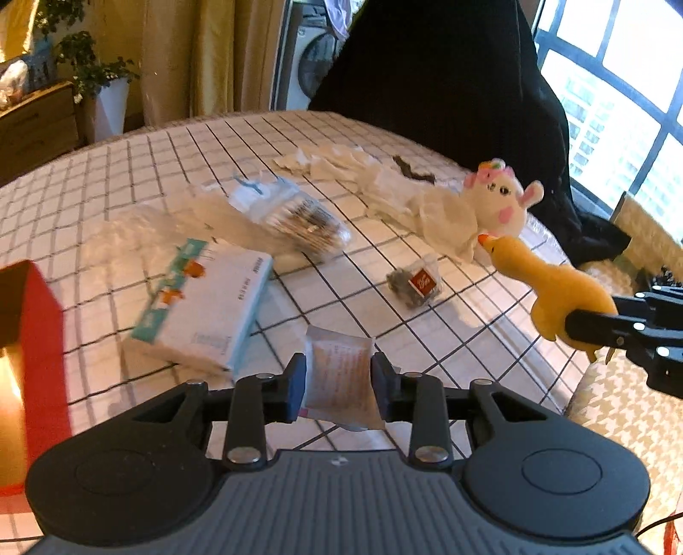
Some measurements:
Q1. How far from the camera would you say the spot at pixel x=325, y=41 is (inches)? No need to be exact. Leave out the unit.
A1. 58

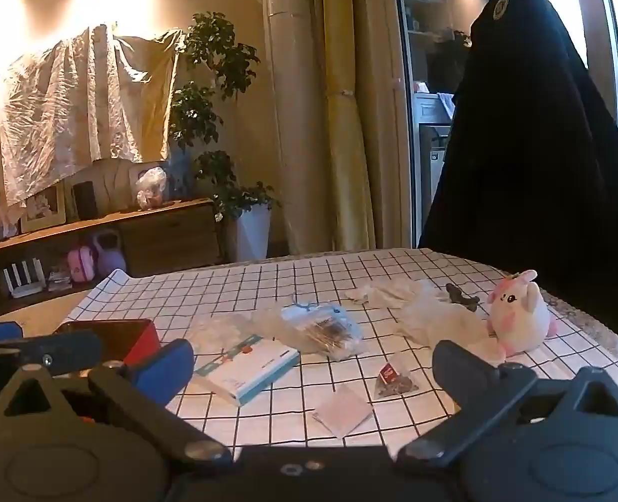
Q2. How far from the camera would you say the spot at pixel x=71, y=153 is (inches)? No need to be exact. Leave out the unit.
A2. 69

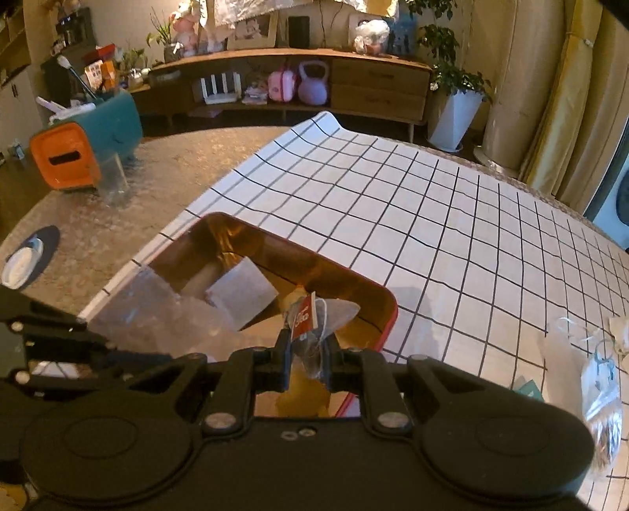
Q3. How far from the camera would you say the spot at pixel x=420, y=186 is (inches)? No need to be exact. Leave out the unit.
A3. 15

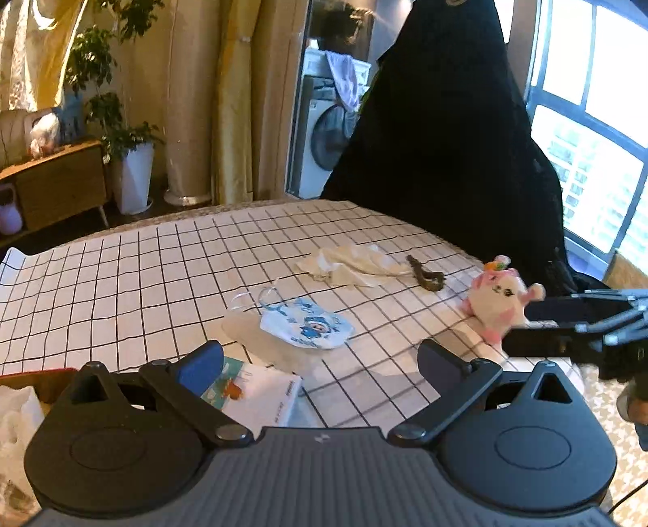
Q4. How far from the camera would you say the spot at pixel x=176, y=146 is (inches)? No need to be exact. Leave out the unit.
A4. 58

